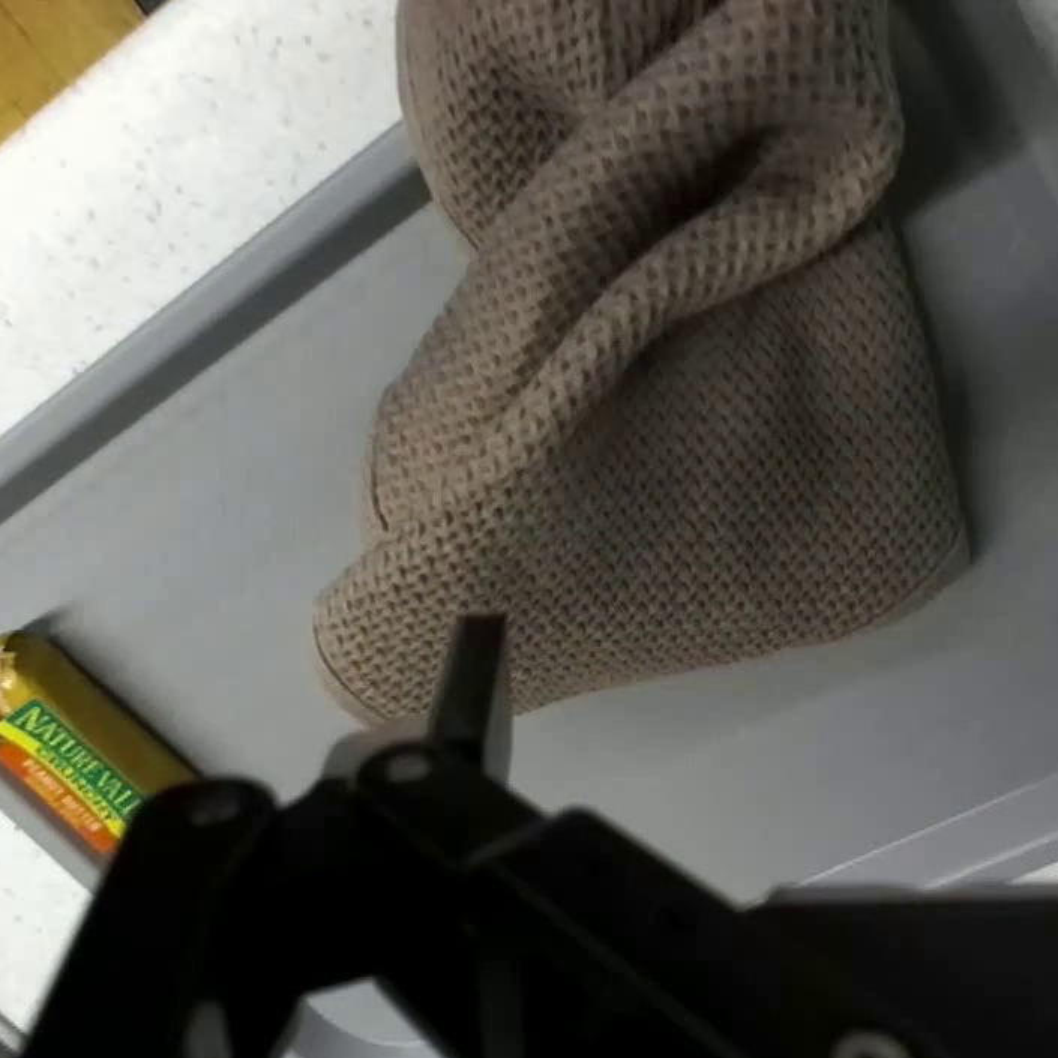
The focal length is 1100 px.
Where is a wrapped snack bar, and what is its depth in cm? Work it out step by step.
Pixel: (63, 752)
Edge pixels: (11, 781), (104, 686)
Size in the image = sqrt((104 - 11)^2 + (781 - 686)^2) = 133 px
Actual size ≈ 4.6 cm
Depth = focal length * actual size / size in the image = 1100 * 4.6 / 133 = 38.0 cm
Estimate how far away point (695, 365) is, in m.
0.272
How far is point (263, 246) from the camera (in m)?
0.299
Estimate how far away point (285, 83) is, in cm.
29.7
